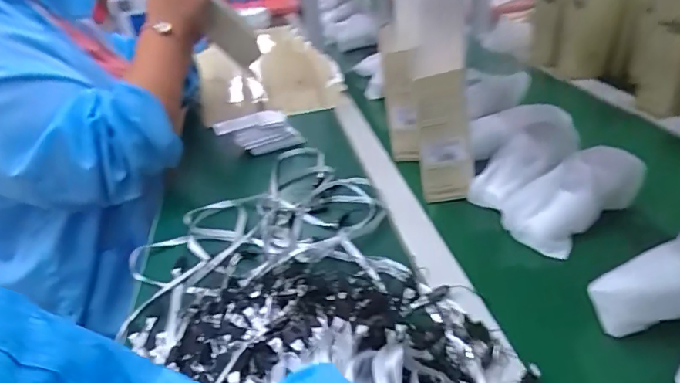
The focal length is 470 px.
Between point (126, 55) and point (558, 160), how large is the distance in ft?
2.63

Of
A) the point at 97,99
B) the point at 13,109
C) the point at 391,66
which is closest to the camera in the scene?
the point at 13,109

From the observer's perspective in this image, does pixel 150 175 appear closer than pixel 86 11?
Yes

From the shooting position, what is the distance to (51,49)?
692 mm

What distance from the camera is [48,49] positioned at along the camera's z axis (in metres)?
0.69

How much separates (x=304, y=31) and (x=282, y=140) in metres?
1.22

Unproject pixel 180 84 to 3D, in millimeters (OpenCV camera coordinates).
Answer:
(-305, -204, 905)

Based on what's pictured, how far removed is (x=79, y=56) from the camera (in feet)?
2.37

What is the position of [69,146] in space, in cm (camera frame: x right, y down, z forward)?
(-34.6, -5.8, 60.6)

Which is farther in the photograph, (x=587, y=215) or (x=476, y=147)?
(x=476, y=147)

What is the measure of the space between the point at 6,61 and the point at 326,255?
49.5cm

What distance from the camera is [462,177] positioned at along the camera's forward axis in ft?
1.96

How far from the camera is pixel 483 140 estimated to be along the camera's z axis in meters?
0.68

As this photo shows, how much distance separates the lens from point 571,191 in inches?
20.91

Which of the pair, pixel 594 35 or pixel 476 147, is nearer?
pixel 476 147

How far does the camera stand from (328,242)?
0.53 metres

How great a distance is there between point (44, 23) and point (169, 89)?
0.762 ft

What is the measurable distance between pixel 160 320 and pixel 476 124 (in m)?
0.51

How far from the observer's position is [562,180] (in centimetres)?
54.7

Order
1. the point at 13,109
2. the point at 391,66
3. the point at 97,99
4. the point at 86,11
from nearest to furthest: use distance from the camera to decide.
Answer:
the point at 13,109, the point at 97,99, the point at 391,66, the point at 86,11

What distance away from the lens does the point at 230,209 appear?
64.6cm

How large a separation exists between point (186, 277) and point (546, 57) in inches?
40.96

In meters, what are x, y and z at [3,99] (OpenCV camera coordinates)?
(-0.414, -0.113, 0.584)
